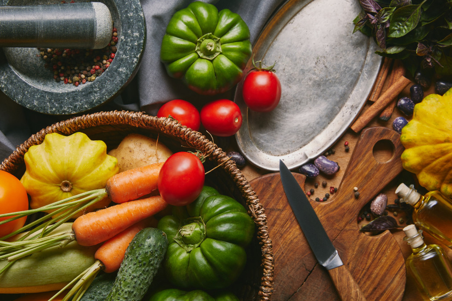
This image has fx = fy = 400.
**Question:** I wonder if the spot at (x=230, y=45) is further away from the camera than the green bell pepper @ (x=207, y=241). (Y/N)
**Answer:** Y

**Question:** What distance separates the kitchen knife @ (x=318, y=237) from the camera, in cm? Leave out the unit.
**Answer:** 48.5

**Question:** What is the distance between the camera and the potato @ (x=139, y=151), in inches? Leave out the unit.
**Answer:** 18.7

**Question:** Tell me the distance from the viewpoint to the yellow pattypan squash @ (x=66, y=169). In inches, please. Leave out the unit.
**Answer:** 16.9

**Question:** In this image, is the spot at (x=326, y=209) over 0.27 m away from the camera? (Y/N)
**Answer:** Y

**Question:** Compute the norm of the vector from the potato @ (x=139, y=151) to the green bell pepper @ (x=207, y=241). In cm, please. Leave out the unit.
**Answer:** 13.9

